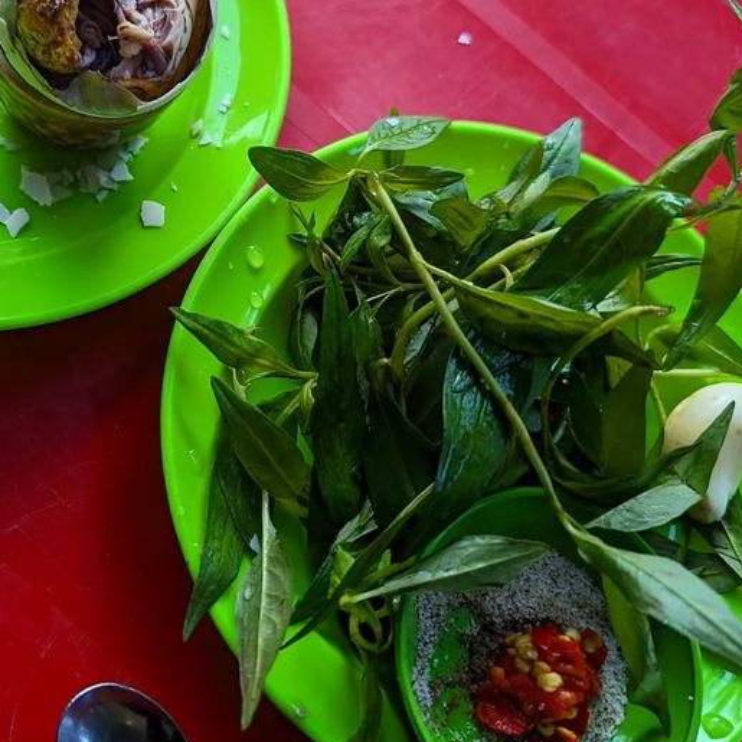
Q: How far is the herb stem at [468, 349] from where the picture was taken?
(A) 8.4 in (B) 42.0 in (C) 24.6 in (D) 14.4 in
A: D
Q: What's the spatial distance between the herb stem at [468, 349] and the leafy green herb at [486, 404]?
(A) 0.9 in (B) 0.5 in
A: B
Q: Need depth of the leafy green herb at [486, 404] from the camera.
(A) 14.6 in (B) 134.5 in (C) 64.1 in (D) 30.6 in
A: A
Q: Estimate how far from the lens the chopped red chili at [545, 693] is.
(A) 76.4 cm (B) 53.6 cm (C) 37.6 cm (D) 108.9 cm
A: C
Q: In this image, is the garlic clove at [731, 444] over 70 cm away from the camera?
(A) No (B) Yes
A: A
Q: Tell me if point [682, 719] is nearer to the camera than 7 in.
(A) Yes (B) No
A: B
